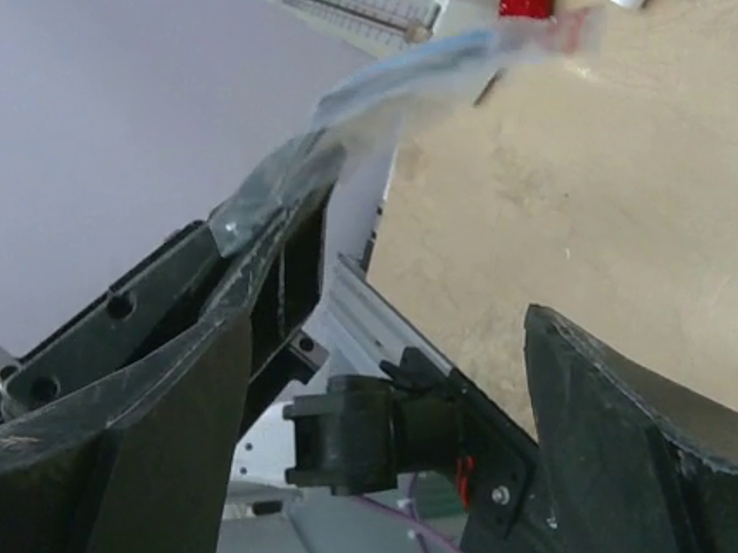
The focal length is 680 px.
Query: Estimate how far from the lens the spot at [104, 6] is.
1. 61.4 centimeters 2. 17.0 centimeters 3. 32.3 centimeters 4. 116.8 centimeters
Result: 1
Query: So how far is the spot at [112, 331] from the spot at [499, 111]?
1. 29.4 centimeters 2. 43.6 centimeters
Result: 2
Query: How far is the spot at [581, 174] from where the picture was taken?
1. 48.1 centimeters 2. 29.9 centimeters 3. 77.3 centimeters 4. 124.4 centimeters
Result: 1
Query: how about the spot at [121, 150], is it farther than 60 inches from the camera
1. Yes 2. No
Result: 2
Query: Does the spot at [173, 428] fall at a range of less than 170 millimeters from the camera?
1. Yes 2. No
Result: 1
